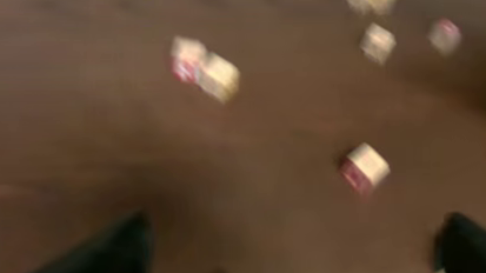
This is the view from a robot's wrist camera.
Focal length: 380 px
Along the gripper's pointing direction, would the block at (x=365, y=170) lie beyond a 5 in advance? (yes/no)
yes
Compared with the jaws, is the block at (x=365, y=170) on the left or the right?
right
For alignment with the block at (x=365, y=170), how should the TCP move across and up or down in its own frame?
right by 2.7 in / down by 6.3 in
